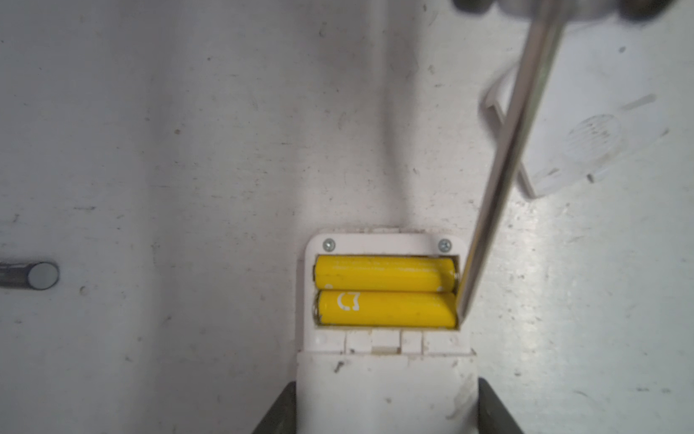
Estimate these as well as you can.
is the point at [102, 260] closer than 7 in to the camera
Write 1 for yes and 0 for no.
1
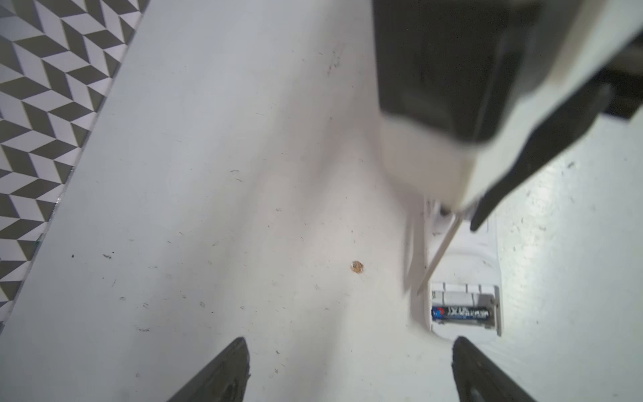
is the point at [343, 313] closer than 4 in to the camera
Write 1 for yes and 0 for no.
0
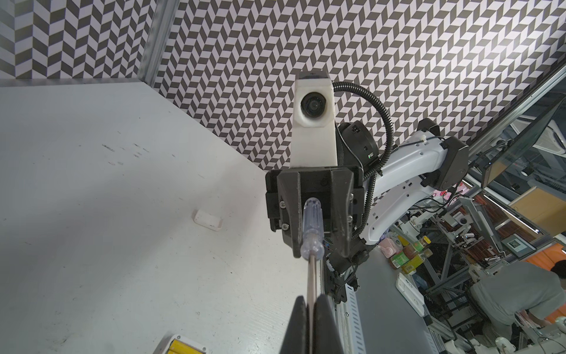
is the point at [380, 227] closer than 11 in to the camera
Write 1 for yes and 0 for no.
0
